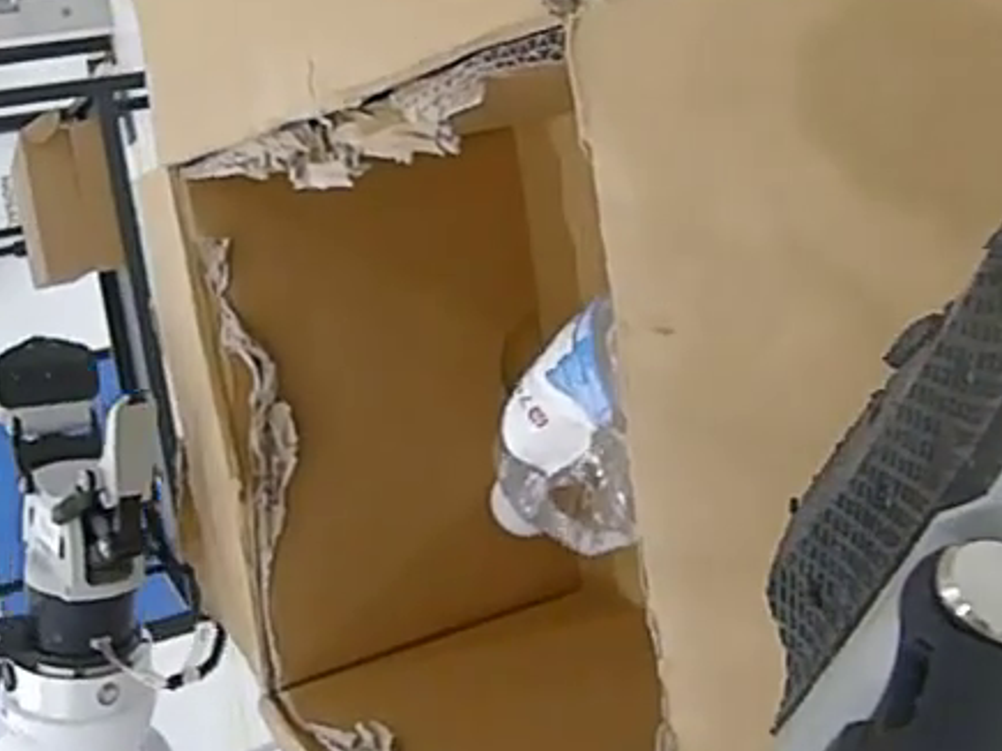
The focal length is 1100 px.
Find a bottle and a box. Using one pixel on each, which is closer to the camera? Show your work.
Bottle: pixel (558, 461), depth ≈ 42.0 cm
Box: pixel (65, 208), depth ≈ 147.7 cm
Depths: 42.0 < 147.7
Answer: bottle
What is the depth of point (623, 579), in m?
0.47
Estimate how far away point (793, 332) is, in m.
0.14
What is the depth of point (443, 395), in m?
0.48
